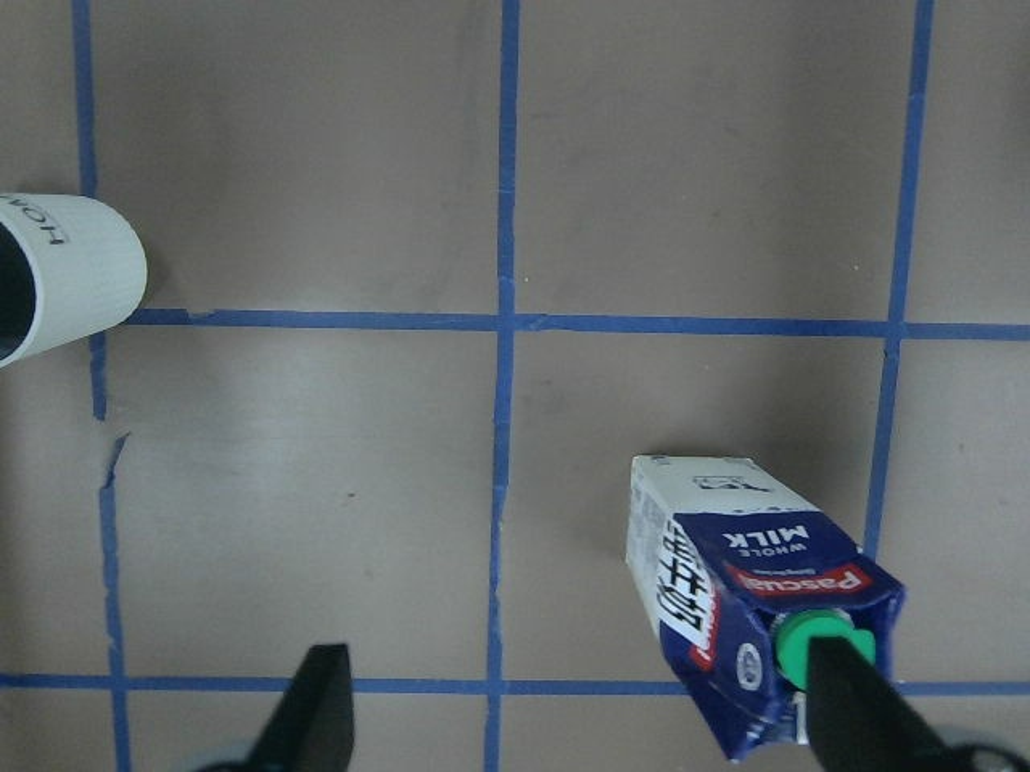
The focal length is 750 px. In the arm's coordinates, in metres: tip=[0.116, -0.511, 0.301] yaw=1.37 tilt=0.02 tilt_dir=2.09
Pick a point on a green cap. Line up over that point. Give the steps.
Green cap: at (821, 623)
Where the gripper would land: (530, 432)
Offset right in the picture ≈ 0.103 m
Offset up in the picture ≈ -0.044 m
Picture right, in the arm's axes = (cos(yaw), sin(yaw)) = (cos(1.37), sin(1.37)) = (0.199, 0.980)
Picture up, in the arm's axes = (-sin(yaw), cos(yaw)) = (-0.980, 0.199)
Move = offset right × picture right + offset up × picture up = 0.103 × (0.199, 0.980) + (-0.044) × (-0.980, 0.199) = (0.064, 0.092) m
New position = tip + move = (0.116, -0.511) + (0.064, 0.092) = (0.180, -0.419) m
Length of the move = √(0.064² + 0.092²) = 0.112 m
Lined up already (within 0.02 m)? 0.112 ≥ 0.02, so no
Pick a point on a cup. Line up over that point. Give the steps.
Cup: at (73, 264)
Where the gripper would land: (530, 432)
Offset right in the picture ≈ -0.222 m
Offset up in the picture ≈ 0.101 m
Picture right, in the arm's axes = (cos(yaw), sin(yaw)) = (cos(1.37), sin(1.37)) = (0.199, 0.980)
Picture up, in the arm's axes = (-sin(yaw), cos(yaw)) = (-0.980, 0.199)
Move = offset right × picture right + offset up × picture up = -0.222 × (0.199, 0.980) + 0.101 × (-0.980, 0.199) = (-0.143, -0.197) m
New position = tip + move = (0.116, -0.511) + (-0.143, -0.197) = (-0.027, -0.708) m
Length of the move = √((-0.143)² + (-0.197)²) = 0.243 m
Lined up already (within 0.02 m)? 0.243 ≥ 0.02, so no
